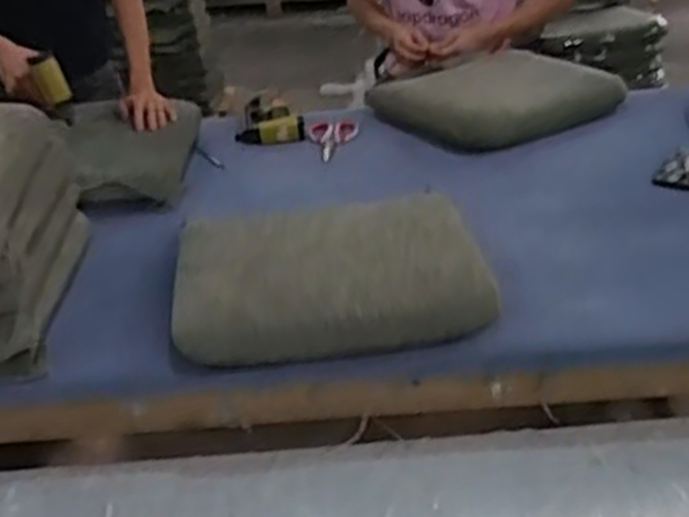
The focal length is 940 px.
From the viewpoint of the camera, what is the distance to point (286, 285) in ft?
4.212

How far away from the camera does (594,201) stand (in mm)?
1587

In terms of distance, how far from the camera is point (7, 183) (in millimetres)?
1255

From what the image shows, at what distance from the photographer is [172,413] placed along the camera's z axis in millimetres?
1337

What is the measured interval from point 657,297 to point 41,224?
2.891 ft

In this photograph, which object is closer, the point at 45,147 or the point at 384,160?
the point at 45,147

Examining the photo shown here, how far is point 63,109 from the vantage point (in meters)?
1.773

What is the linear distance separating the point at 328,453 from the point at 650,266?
545mm

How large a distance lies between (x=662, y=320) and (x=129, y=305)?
0.759 meters

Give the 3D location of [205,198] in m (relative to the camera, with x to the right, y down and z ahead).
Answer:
(-0.255, -0.109, 1.724)

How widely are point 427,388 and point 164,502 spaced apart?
0.388 meters

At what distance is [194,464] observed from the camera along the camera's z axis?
1.269m

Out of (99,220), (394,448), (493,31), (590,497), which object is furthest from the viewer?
(493,31)

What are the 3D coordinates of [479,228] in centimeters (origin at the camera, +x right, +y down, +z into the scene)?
(21.6, -4.8, 151.0)

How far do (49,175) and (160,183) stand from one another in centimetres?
34.0

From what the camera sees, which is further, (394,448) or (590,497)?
(394,448)

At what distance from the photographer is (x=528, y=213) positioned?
5.139ft

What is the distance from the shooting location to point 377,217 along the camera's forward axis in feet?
4.771

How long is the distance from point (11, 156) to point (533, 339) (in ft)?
2.477

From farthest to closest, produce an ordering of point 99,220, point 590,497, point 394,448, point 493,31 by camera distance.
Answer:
point 493,31 → point 99,220 → point 394,448 → point 590,497

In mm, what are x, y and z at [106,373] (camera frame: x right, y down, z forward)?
(-314, 152, 1232)

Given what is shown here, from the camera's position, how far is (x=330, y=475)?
124.6cm

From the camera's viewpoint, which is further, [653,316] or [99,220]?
[99,220]
